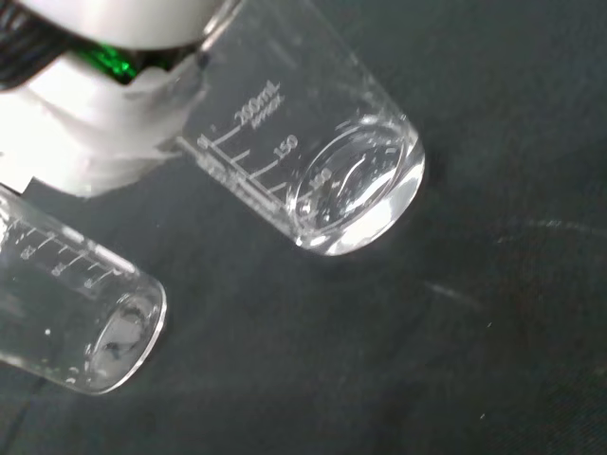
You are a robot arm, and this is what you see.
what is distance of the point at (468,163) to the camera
20.3 cm
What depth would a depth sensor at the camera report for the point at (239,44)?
16.0 cm
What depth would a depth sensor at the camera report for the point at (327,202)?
20.0 cm
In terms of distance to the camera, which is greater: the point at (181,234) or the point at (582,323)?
The point at (181,234)
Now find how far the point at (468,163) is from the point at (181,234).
16.8 cm
